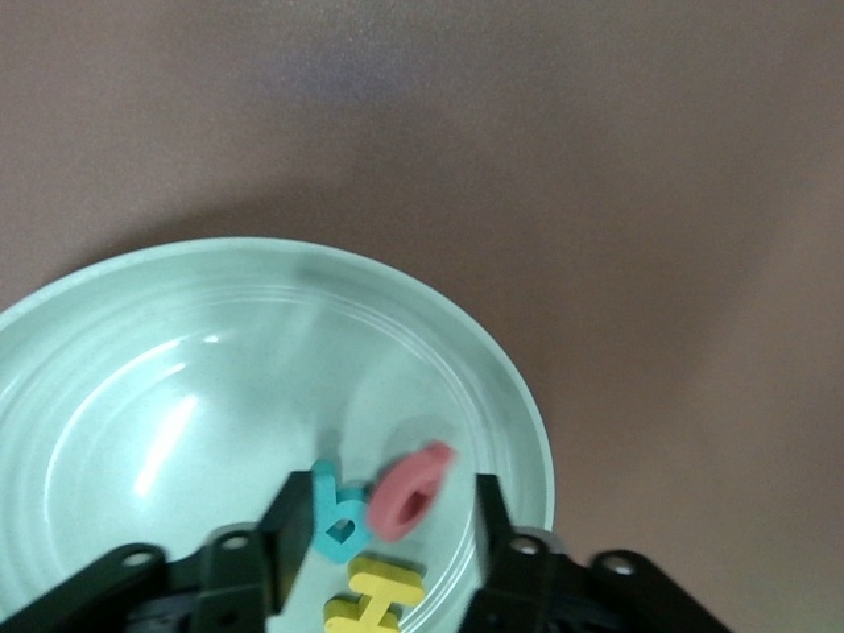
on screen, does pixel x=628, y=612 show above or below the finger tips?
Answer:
Below
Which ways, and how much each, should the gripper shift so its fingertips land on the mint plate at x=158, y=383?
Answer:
Left by 7.5 cm; up by 4.3 cm; forward by 0.2 cm
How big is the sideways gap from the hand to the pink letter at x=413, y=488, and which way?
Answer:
Right by 0.6 cm
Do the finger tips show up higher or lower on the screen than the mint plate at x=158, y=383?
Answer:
Lower
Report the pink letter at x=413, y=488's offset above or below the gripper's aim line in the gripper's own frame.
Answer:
Up by 0.5 cm
